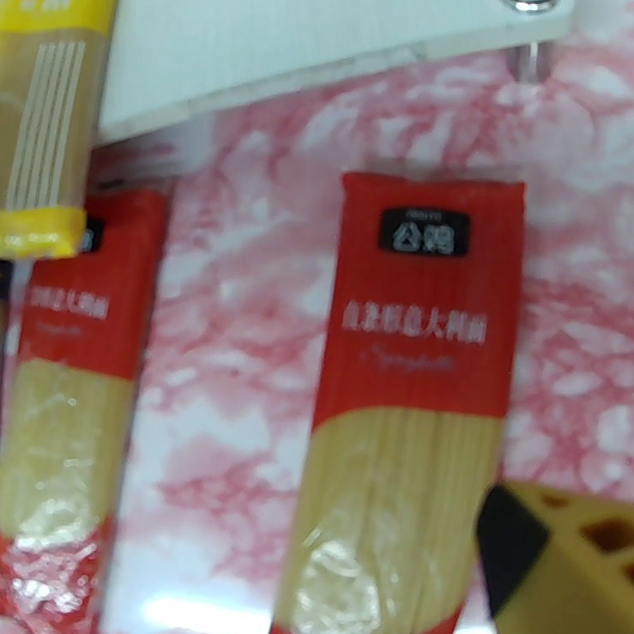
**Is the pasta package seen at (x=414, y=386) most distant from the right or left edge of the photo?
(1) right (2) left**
2

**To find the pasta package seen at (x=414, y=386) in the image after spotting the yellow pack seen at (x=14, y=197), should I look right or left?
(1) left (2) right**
2

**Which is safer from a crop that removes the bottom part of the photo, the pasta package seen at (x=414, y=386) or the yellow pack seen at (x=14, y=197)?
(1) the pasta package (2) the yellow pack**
2

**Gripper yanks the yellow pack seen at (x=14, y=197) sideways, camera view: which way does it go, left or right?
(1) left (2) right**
2

